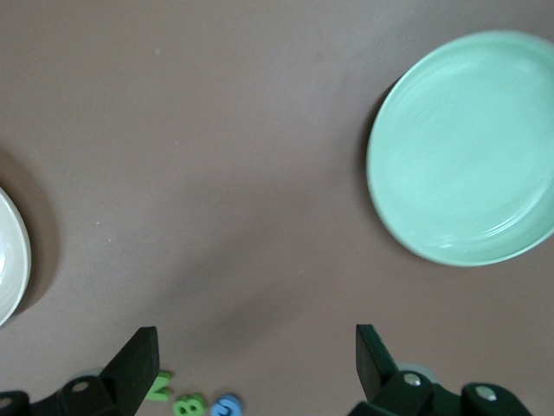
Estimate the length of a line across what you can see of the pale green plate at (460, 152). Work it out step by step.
Real size ~ 19.5 cm
Edge pixels: (460, 38), (460, 265)
Size in pixels = 265 - 38 = 227 px
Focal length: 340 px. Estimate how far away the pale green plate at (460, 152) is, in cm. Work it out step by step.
Distance = focal length * real size / size in pixels = 340 * 19.5 / 227 = 29.2 cm
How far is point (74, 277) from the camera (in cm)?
33.3
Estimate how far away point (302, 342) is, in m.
0.348
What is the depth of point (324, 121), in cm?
30.5
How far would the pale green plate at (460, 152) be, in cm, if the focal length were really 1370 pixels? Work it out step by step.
Distance = focal length * real size / size in pixels = 1370 * 19.5 / 227 = 117.7 cm
